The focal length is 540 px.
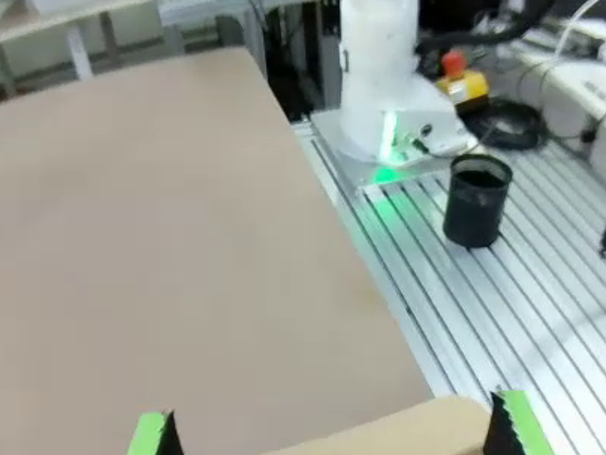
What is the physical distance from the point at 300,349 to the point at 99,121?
0.485 metres

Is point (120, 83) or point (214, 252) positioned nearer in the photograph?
point (214, 252)

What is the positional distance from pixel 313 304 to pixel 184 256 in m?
0.136

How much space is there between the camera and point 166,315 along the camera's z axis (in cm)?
44.8

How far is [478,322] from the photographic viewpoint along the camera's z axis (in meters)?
0.602

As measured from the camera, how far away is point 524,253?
68.2 centimetres

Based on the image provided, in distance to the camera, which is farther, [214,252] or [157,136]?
[157,136]

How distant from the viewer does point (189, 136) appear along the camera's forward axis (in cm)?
66.9

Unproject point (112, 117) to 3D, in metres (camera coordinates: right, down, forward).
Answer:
(-0.266, -0.158, 0.725)

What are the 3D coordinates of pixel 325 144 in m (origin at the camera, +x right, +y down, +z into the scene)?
(0.036, -0.135, 0.877)

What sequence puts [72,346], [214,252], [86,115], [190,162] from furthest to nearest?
1. [86,115]
2. [190,162]
3. [214,252]
4. [72,346]

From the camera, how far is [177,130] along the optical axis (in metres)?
0.682

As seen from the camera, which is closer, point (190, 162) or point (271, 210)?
point (271, 210)

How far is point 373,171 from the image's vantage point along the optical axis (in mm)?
811

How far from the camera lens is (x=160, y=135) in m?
0.676

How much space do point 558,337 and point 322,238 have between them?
1.008 ft

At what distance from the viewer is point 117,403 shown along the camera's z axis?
0.381 metres

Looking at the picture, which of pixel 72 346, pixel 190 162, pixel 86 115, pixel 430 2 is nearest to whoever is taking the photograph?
pixel 72 346

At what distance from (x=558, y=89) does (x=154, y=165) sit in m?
0.682

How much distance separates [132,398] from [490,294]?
43.8cm

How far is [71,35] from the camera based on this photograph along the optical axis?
155.3 cm

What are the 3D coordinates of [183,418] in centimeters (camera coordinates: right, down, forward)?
(-8.7, 13.7, 37.0)

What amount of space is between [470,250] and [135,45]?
2667 millimetres
